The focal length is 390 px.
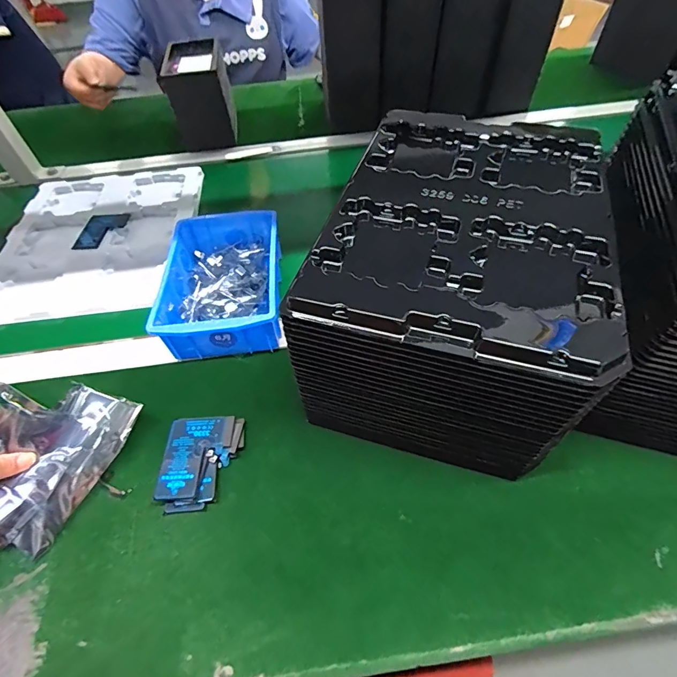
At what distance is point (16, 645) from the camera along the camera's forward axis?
0.979ft

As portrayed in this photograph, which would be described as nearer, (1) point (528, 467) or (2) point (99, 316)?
(1) point (528, 467)

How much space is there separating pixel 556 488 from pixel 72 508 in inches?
16.92

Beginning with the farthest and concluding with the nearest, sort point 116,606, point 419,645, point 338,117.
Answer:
point 338,117 → point 116,606 → point 419,645

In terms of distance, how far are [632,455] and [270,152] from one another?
723 mm

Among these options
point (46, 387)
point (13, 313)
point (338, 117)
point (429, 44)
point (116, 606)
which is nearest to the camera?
point (116, 606)

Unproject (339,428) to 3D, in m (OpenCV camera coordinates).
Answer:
(0.001, 0.088, 0.382)

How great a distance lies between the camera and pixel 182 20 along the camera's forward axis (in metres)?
0.984

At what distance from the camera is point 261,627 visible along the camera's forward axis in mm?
294

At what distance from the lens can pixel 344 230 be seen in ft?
1.009

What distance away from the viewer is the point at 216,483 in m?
0.360

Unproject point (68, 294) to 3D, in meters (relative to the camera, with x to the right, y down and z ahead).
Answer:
(-0.366, -0.060, 0.531)

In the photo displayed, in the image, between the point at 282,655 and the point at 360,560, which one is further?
the point at 360,560

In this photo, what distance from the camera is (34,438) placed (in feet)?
1.226

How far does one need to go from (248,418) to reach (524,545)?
273 mm

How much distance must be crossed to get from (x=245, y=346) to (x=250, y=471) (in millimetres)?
140

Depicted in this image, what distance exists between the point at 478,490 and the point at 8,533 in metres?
0.410

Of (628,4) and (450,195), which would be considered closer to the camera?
(450,195)

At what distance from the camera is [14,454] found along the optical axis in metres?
0.365

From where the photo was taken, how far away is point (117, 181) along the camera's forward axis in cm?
68.7

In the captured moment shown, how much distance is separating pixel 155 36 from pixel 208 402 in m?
1.063

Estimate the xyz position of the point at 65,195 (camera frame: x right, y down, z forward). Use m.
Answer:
(-0.479, -0.252, 0.687)

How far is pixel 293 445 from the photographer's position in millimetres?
390
